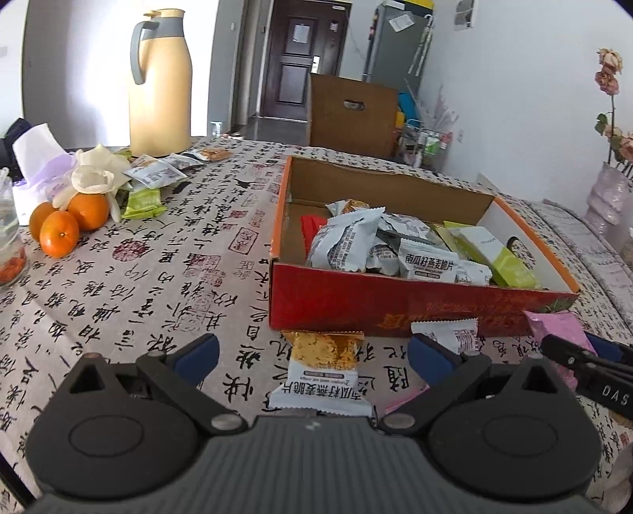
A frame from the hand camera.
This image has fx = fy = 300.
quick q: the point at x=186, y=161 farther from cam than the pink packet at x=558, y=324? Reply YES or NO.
YES.
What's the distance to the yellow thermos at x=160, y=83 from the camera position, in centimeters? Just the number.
41.9
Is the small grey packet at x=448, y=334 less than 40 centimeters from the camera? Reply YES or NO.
YES.
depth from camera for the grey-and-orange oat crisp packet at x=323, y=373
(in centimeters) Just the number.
17.6
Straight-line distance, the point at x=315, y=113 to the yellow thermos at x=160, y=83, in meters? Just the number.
0.728
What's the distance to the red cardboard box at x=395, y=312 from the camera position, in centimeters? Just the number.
21.8
